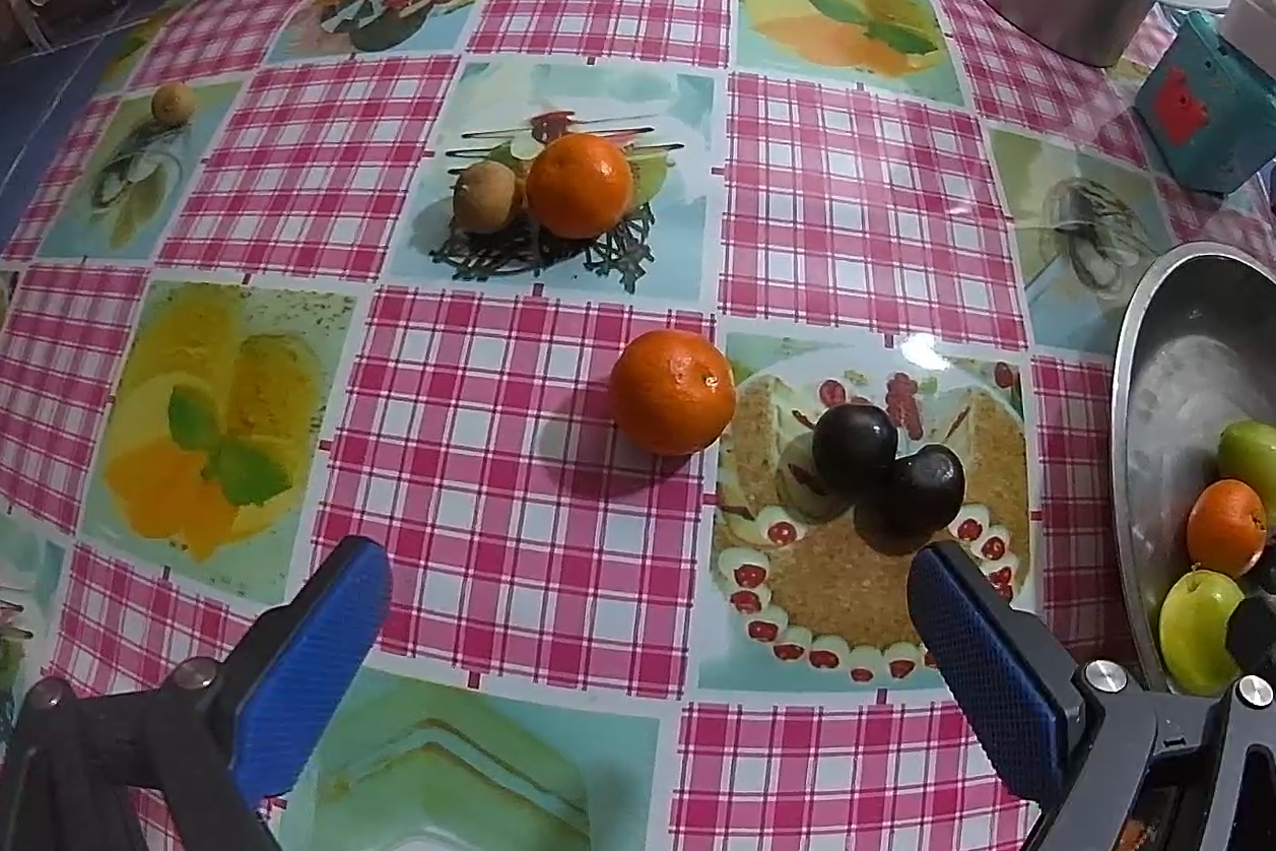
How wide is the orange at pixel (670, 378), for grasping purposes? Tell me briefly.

The width across the orange at pixel (670, 378) works out to 3.5 centimeters.

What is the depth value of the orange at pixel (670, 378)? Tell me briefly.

The distance between the lens and the orange at pixel (670, 378) is 16.8 centimeters.

